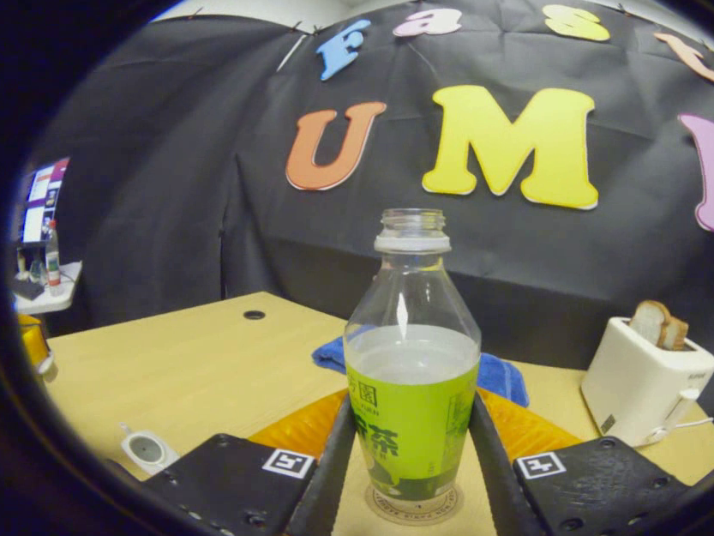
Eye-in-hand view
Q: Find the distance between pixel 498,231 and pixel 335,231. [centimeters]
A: Approx. 39.3 cm.
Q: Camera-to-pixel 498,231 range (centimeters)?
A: Approx. 46.3 cm.
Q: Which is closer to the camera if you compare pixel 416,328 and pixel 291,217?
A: Pixel 416,328.
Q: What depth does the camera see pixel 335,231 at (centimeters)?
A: Approx. 69.0 cm.
